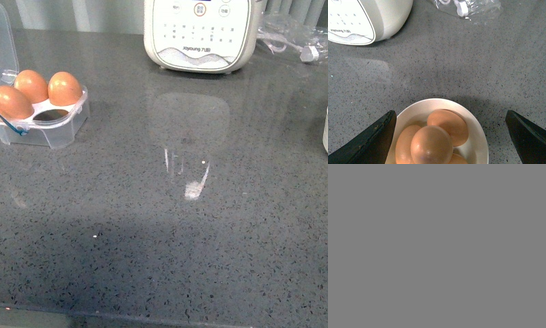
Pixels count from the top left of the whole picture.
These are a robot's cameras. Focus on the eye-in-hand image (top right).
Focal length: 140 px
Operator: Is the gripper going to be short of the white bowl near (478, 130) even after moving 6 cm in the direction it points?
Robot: No.
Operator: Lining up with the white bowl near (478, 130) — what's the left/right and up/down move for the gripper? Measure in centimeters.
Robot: Right: 3.9 cm; down: 5.6 cm.
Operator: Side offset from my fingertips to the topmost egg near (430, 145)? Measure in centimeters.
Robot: Left: 1.3 cm.
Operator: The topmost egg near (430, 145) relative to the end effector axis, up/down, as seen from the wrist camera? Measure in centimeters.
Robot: Down: 3.7 cm.
